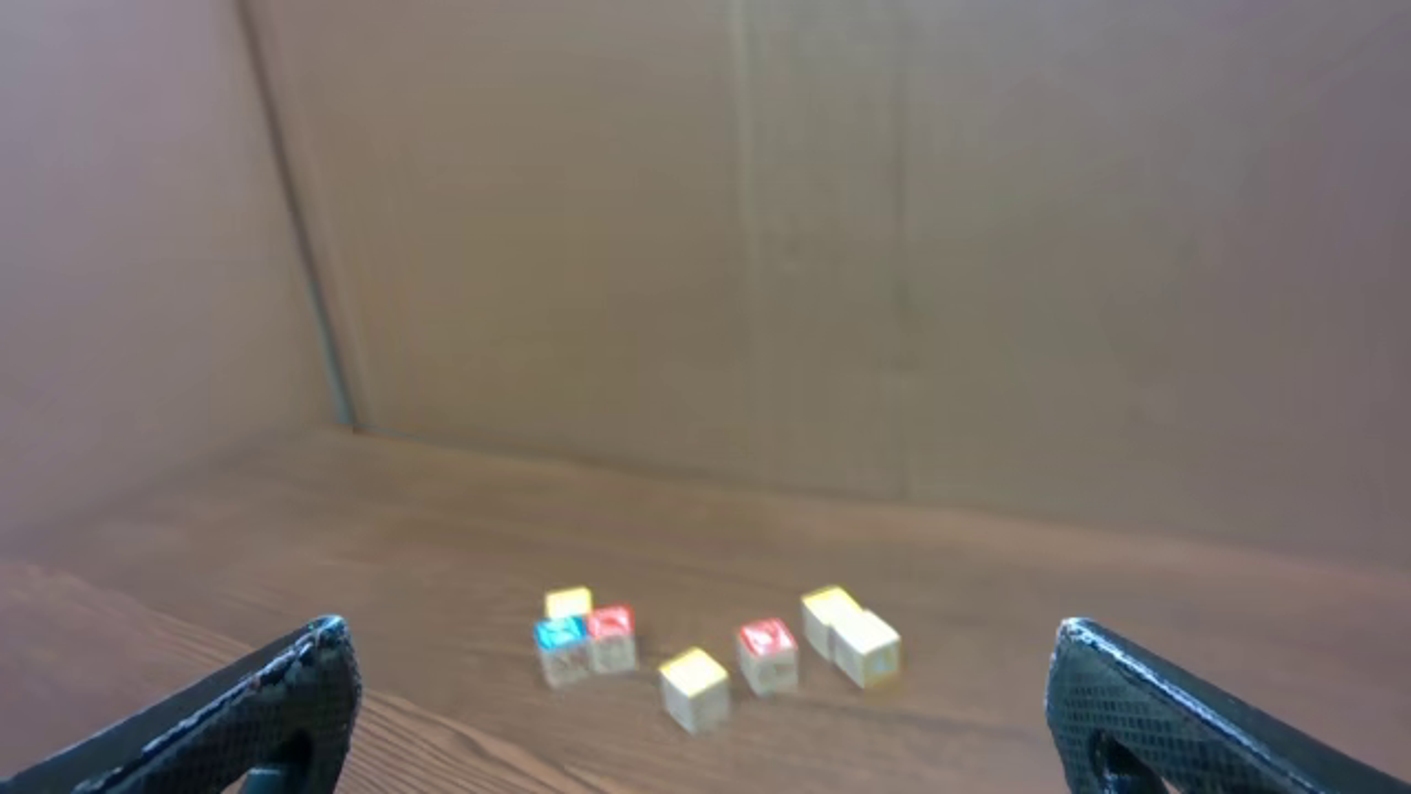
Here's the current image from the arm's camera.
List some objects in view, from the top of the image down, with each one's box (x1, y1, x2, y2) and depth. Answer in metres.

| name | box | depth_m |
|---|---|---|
| yellow-topped white cube | [803, 587, 862, 659] | 0.481 |
| yellow-topped white cube | [545, 587, 593, 620] | 0.517 |
| red-topped white cube | [586, 604, 637, 673] | 0.480 |
| yellow-topped white cube | [833, 611, 902, 688] | 0.438 |
| blue-topped white cube | [536, 615, 591, 688] | 0.471 |
| red-topped white cube | [736, 618, 798, 697] | 0.443 |
| yellow-topped white cube | [659, 648, 730, 734] | 0.422 |

